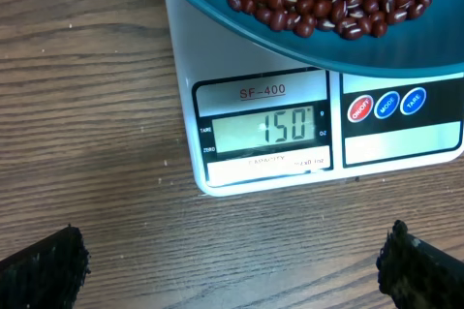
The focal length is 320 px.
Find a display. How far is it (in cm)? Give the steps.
Position in the image: (281, 126)
Edge pixels: (214, 136), (312, 122)
Size in the image = √((312 - 214)² + (136 - 122)²) = 99 px
Actual size ≈ 5.1 cm
Depth = focal length × actual size / size in the image = 320 × 5.1 / 99 = 16.5 cm
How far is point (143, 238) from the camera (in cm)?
18.4
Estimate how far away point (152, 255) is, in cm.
18.5
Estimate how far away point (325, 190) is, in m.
0.188
